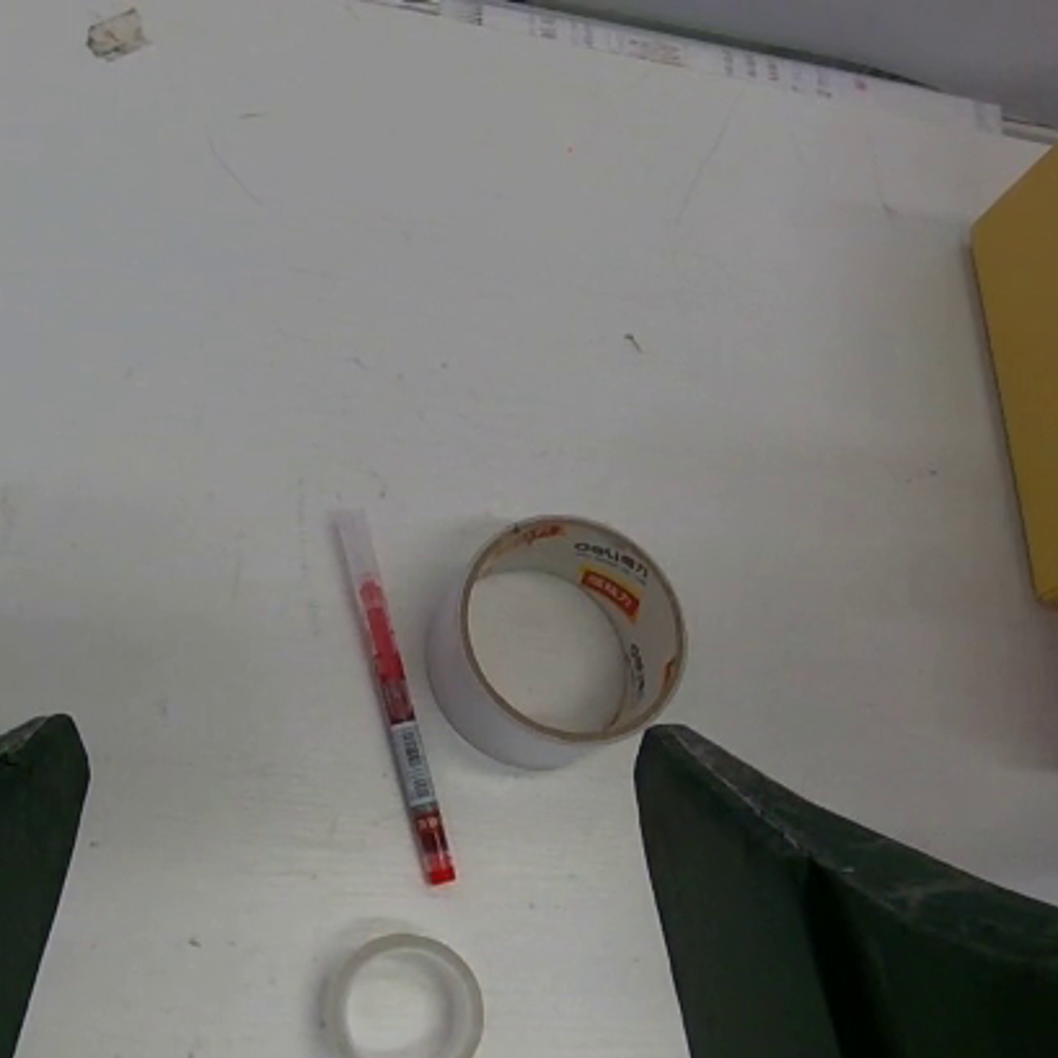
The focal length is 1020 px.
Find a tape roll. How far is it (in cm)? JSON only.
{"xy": [604, 562], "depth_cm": 37.9}
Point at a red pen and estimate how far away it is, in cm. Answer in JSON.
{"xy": [350, 523], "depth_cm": 39.3}
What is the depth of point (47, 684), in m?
0.355
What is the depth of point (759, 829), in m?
0.102
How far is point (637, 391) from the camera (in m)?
0.442
